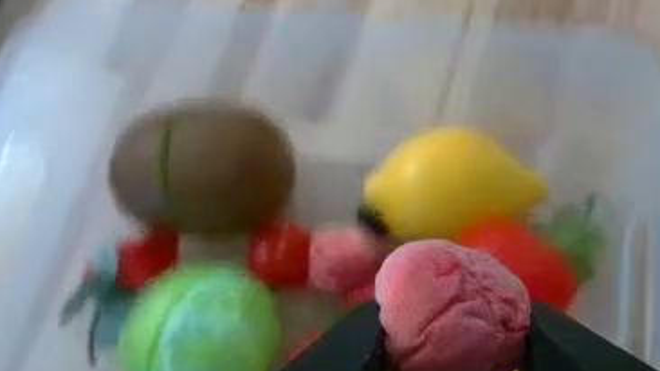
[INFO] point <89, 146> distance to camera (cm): 26.4
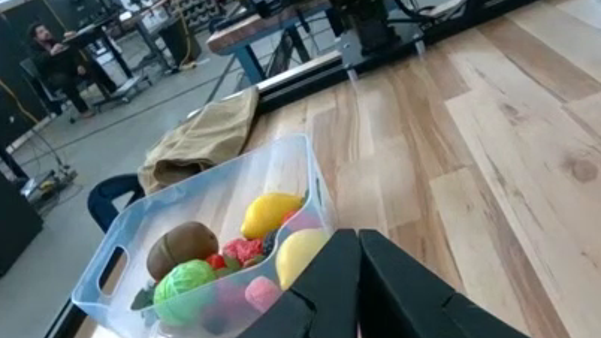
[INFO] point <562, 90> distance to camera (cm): 42.5
